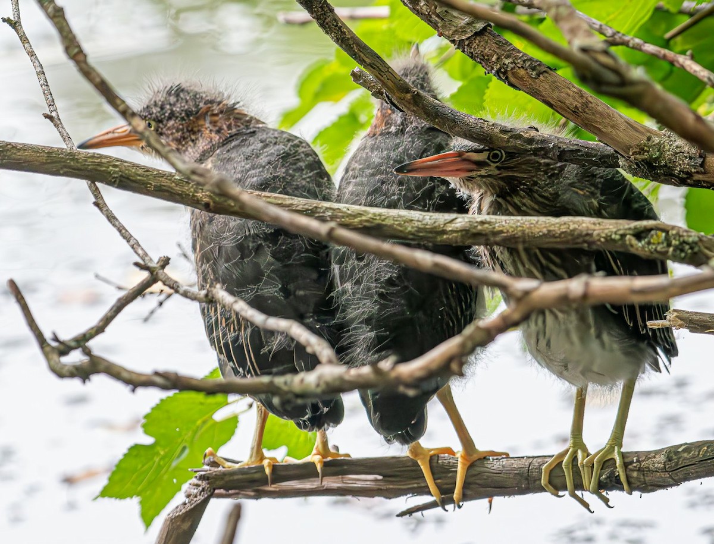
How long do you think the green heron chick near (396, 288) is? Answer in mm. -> ~220 mm
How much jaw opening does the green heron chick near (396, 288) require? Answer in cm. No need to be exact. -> ~7 cm
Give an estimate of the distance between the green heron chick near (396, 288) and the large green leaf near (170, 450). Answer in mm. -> ~167 mm
